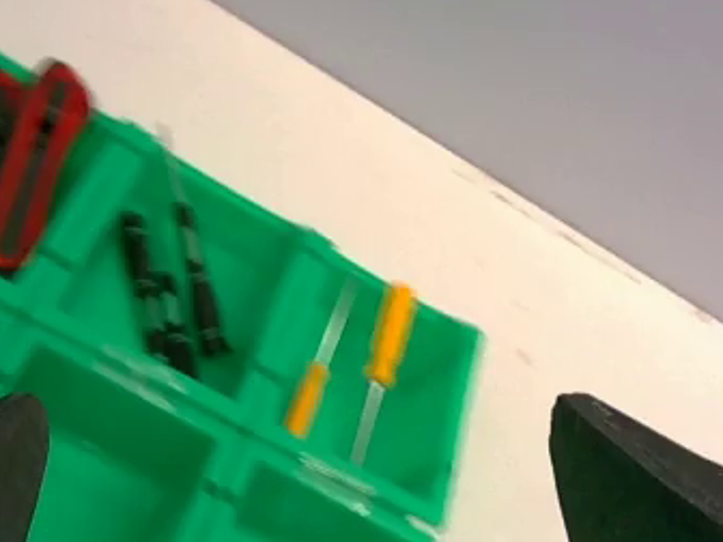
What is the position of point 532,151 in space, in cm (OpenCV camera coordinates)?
(14.1, -9.8, 70.6)

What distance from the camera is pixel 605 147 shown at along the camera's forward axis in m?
0.686

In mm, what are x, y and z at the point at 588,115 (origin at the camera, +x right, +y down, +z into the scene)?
(176, -121, 668)

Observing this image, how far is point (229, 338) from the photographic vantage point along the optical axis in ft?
1.690

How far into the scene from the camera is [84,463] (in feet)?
1.433

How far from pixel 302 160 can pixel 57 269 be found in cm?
26.5

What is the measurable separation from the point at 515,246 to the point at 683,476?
1.994 ft

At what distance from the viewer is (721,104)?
634mm

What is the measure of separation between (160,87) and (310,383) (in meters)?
0.240

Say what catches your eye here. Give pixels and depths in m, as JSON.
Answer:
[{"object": "green bin tray", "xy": [97, 500], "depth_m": 0.431}]

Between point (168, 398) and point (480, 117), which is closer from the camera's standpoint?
point (168, 398)

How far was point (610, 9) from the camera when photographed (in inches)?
23.60

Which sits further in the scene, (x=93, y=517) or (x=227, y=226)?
(x=227, y=226)

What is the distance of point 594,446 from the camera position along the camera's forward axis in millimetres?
126

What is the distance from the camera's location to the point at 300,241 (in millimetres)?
496

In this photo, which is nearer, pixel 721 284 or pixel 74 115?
pixel 74 115

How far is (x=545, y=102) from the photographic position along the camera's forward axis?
66.8 centimetres

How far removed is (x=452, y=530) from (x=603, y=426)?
1.441 ft
